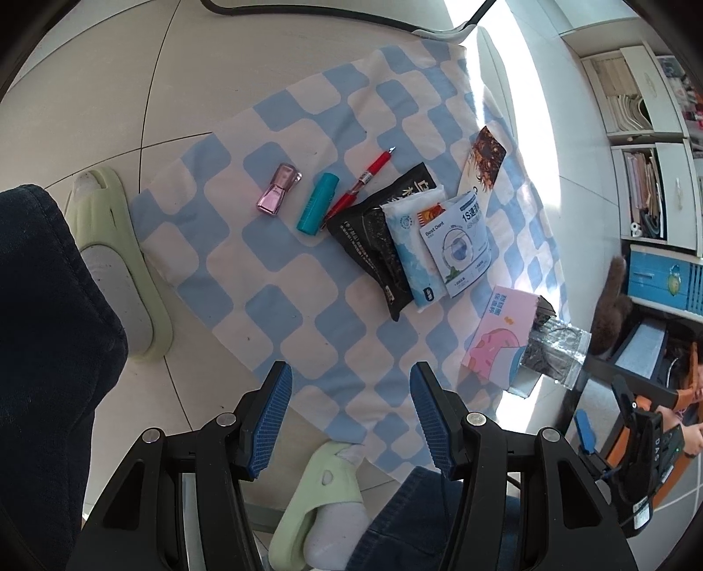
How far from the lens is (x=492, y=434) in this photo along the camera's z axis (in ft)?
0.218

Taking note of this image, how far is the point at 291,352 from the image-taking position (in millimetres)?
307

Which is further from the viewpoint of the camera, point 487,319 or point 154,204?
point 487,319

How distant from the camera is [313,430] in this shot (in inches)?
13.30

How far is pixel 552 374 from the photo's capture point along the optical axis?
1.111 ft

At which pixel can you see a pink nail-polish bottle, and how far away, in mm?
(277, 194), 253 mm

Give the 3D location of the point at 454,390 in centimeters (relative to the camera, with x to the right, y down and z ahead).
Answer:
(17.5, 15.5, 41.0)

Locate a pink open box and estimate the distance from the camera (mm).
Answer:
(501, 338), 360 mm

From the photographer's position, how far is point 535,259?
428mm

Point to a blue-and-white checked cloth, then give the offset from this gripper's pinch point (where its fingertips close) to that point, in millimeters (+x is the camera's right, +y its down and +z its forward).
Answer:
[281, 281], offset (-74, -53, 157)

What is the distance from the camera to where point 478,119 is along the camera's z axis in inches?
13.12

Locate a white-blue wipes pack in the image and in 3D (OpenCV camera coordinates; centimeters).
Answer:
(411, 245), at (6.9, -5.9, 29.7)

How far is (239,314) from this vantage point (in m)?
0.279

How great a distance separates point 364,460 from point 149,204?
465 millimetres

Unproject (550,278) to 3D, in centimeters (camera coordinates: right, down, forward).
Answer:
(42.2, -4.1, 45.4)

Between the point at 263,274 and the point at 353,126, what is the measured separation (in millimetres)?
204

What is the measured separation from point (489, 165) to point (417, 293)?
25.0 centimetres

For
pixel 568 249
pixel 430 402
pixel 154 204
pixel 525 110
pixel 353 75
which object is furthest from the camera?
pixel 568 249

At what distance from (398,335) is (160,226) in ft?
1.042

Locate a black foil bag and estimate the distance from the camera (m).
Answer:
[551, 346], 0.332 m

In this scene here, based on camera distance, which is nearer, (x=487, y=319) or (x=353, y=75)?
(x=353, y=75)

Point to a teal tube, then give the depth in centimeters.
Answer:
(317, 202), 26.8 centimeters

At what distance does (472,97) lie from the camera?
32.3 centimetres
